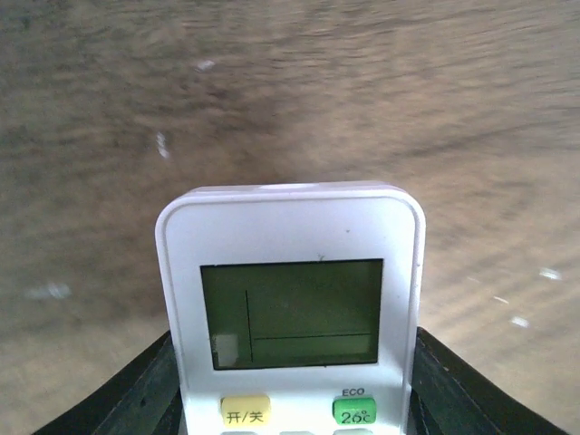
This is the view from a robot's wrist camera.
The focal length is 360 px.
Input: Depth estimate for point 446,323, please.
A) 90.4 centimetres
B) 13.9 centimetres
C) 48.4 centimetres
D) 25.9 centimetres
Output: B
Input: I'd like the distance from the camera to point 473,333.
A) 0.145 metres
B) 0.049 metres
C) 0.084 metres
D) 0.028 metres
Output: A
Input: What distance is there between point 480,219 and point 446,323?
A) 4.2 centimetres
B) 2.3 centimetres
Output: A
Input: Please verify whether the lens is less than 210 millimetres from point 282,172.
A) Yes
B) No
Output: A
